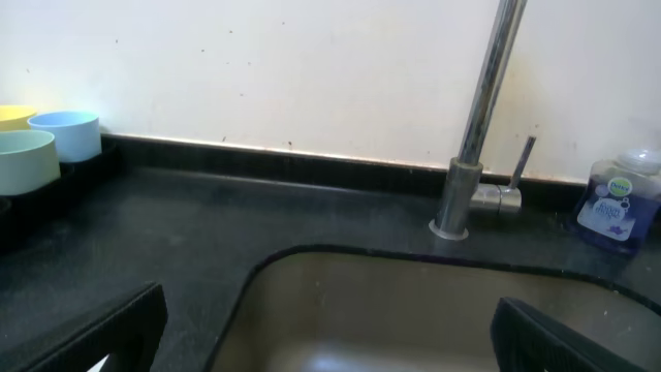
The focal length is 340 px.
**Question:** What is the remaining forward travel for the fingers to reach the blue soap bottle at (617,202)?
a. 26.2 centimeters
b. 54.7 centimeters
**Answer:** a

**Question:** Is the blue soap bottle at (617,202) located on the left relative to the gripper in this image?
a. Yes
b. No
**Answer:** b

